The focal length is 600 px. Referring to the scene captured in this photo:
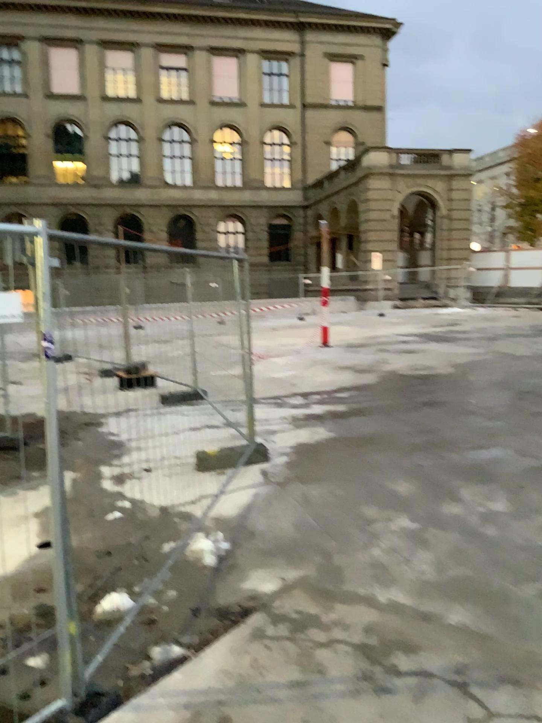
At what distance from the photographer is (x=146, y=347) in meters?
3.15

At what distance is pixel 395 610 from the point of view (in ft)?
10.2

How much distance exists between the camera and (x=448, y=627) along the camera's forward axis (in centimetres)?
294

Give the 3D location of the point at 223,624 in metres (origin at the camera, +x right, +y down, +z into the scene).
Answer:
(-0.24, 1.39, 3.08)

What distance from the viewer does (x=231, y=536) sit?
13.8 feet

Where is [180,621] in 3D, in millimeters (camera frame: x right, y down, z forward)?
(-465, 1395, 3127)

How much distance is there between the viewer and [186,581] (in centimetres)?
360

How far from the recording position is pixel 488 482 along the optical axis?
4887mm

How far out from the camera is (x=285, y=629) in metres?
2.98

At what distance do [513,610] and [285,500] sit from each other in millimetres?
2048

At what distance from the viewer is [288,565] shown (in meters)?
3.74

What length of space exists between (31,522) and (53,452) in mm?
2890

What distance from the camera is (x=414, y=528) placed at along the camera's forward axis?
4.14 m

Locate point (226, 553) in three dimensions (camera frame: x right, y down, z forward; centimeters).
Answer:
(-29, 132, 396)
